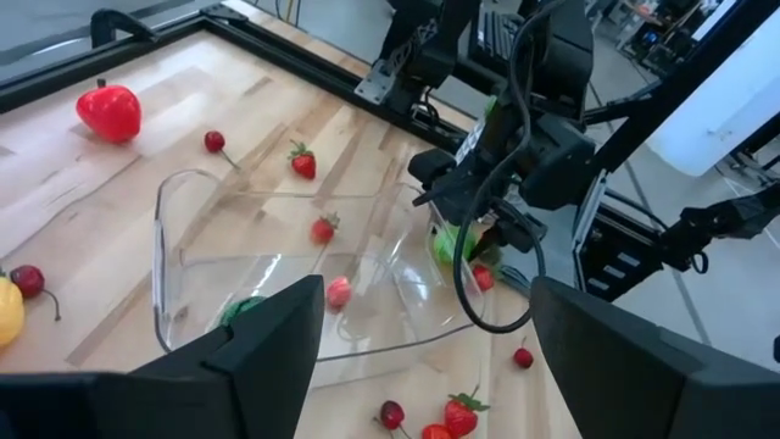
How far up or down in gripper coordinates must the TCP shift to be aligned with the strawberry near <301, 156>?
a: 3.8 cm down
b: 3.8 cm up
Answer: a: 3.8 cm down
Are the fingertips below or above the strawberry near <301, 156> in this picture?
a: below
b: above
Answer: a: below
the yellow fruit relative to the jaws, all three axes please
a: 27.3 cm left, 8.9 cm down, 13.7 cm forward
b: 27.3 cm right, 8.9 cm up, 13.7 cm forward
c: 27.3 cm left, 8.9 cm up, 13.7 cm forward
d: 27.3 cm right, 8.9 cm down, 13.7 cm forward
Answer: a: 27.3 cm left, 8.9 cm down, 13.7 cm forward
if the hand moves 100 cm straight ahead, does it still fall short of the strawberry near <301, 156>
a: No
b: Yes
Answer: a: No
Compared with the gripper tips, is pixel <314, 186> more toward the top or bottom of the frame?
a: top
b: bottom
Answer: a: top
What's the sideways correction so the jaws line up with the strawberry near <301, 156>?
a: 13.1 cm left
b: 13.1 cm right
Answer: a: 13.1 cm left
